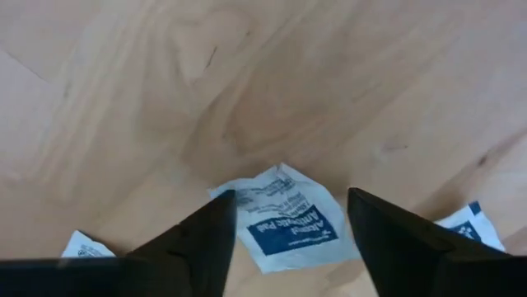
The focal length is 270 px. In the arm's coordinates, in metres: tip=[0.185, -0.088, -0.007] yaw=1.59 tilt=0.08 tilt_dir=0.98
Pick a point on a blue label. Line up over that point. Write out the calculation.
Blue label: at (283, 219)
Spot straight below the gripper: (290, 197)
Gap right in the picture: about -0.003 m
Gap up in the picture: about -0.009 m
Picture right, in the arm's axes = (cos(yaw), sin(yaw)) = (cos(1.59), sin(1.59)) = (-0.019, 1.000)
Picture up, in the arm's axes = (-sin(yaw), cos(yaw)) = (-1.000, -0.019)
Move = gap right * picture right + gap up * picture up = -0.003 * (-0.019, 1.000) + (-0.009) * (-1.000, -0.019) = (0.009, -0.003) m
Target = tip + move = (0.185, -0.088) + (0.009, -0.003) = (0.194, -0.091) m
Length of the move = sqrt(0.009^2 + (-0.003)^2) = 0.009 m
Lined up to begin with (within 0.02 m)? 0.009 < 0.02, so yes
